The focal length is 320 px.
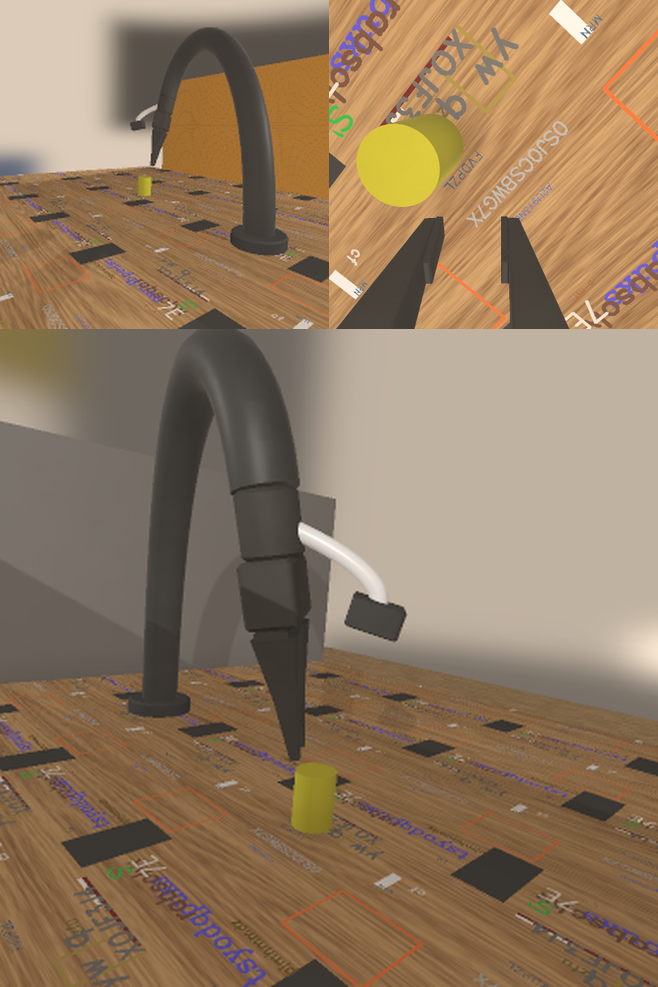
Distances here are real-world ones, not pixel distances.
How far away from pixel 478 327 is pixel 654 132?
6.57 inches

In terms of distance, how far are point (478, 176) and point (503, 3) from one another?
0.313ft

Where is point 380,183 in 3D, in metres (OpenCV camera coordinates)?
(-0.050, 0.008, 0.145)

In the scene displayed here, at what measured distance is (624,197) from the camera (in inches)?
7.29

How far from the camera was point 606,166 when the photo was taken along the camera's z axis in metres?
0.182

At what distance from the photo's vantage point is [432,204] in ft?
0.656

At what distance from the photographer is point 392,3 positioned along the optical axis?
0.175 metres

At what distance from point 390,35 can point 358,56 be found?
22 millimetres

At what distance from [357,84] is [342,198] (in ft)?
0.237

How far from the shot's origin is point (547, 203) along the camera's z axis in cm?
19.1

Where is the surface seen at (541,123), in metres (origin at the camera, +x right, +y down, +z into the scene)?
(0.027, -0.023, 0.181)

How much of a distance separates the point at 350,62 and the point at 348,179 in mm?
70

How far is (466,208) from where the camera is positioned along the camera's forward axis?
7.79 inches

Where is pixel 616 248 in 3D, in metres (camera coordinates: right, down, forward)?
(0.075, 0.051, 0.193)

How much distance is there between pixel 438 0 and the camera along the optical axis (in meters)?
0.172

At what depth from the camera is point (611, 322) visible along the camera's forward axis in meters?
0.206

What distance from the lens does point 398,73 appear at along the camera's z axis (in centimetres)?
18.3
